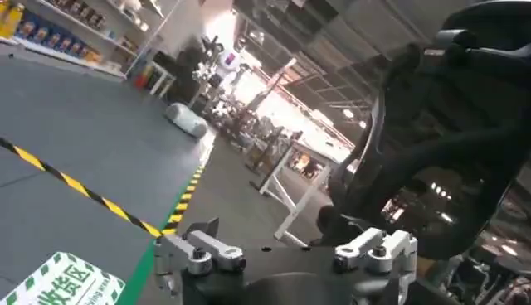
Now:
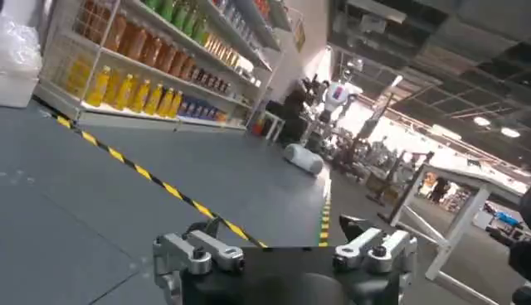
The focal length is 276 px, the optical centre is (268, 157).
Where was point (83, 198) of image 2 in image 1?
out of view
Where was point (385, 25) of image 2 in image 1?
[287, 5]
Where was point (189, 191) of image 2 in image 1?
[14, 134]
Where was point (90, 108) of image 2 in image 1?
out of view
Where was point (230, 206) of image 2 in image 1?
[74, 158]
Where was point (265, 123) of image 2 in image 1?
[152, 75]
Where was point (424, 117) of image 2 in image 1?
[308, 101]
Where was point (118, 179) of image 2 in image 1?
out of view
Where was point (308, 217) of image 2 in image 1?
[174, 178]
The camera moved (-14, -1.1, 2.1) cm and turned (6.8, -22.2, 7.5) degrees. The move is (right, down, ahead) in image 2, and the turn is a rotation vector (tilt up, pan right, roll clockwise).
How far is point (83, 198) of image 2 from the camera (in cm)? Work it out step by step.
In image 1: out of view, so can't triangulate
Depth ≈ 95.1 cm
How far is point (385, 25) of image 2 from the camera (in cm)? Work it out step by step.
In image 1: (287, 5)
Lens distortion: small
Without the rotation = (287, 5) rotated by (-6.8, 22.2, -7.5) degrees = (379, 26)
Shift in x = 379 − 385 = -6 px, too small to triangulate
Depth ≈ 578.1 cm
